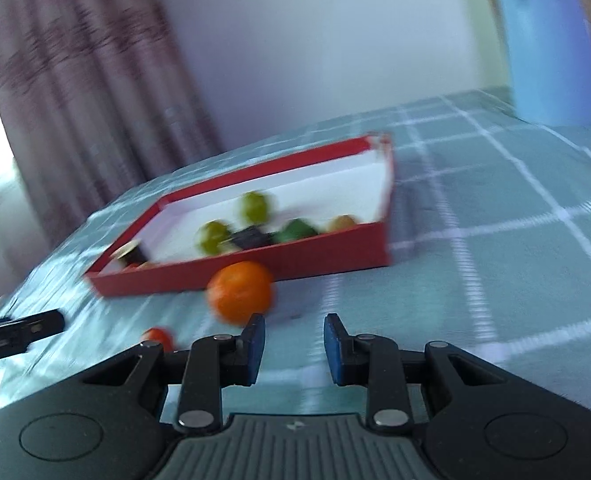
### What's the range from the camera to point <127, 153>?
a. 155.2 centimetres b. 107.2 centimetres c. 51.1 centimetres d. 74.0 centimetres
b

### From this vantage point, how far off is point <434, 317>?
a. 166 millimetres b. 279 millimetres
a

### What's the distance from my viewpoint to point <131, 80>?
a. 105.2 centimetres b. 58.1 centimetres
a

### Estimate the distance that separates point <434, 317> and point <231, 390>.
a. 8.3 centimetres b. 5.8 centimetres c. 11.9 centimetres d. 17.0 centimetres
c

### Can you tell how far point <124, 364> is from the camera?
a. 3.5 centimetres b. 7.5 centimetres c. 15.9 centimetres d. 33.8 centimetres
b

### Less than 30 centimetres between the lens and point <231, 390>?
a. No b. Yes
b

